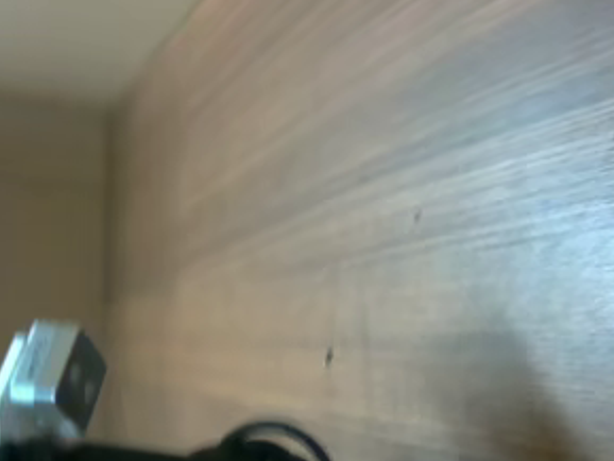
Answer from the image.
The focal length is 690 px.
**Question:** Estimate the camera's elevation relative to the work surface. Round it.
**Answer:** ~24 cm

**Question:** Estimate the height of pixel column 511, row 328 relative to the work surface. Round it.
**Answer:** ~0 cm

